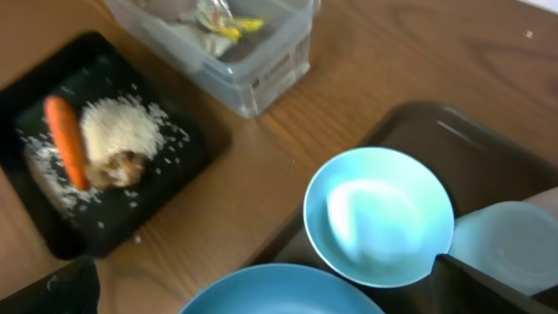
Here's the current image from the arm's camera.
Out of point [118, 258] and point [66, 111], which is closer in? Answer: Point [118, 258].
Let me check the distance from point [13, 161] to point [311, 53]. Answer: 15.3 in.
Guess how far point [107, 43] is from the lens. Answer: 16.5 in.
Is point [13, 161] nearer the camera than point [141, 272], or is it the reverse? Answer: Point [141, 272].
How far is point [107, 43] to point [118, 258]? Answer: 10.9 in.
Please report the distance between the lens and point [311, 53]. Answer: 16.8 in.
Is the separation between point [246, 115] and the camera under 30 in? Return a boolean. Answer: True
